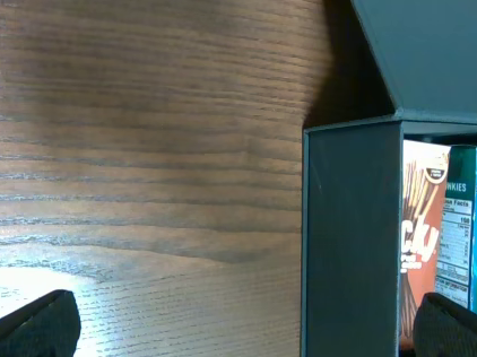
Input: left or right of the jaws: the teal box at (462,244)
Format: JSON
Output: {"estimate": "right"}
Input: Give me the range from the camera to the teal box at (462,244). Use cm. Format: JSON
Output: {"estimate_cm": 26.0}
